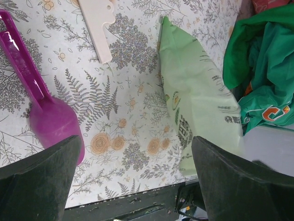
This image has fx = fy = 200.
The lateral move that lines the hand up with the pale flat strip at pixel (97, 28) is 6.0 centimetres to the left.
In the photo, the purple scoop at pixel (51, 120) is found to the left of the gripper.
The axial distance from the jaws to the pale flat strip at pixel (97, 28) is 20.4 centimetres.
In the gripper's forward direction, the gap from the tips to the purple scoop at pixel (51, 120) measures 7.0 centimetres.
